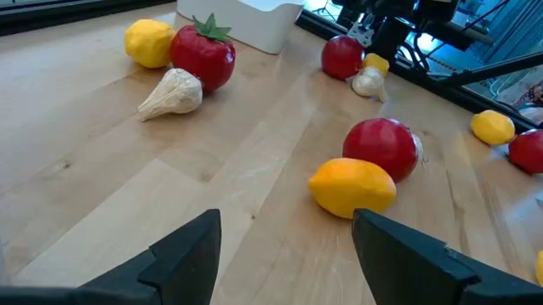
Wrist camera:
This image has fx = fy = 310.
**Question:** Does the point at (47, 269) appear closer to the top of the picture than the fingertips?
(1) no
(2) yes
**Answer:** 1

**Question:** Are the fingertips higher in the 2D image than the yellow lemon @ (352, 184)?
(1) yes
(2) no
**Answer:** 2

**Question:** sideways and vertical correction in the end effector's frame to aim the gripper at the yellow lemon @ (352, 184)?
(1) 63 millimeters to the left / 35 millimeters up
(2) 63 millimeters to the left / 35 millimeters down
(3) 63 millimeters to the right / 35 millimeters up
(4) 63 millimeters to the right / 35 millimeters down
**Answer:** 4

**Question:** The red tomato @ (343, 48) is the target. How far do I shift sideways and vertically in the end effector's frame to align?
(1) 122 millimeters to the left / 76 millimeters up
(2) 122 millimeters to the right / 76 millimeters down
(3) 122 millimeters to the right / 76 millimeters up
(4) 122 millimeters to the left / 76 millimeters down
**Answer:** 3

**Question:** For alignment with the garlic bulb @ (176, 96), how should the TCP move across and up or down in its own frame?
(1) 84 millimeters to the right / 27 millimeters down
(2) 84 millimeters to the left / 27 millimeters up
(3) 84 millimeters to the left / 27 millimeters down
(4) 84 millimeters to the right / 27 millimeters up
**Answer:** 2

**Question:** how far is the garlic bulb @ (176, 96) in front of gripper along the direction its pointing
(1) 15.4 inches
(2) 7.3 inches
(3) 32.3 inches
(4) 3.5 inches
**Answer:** 2

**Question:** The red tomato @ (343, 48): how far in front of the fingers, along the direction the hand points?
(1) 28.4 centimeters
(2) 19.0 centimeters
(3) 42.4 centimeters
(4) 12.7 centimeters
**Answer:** 3

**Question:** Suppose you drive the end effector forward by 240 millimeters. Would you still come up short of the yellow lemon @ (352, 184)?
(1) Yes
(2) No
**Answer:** 2

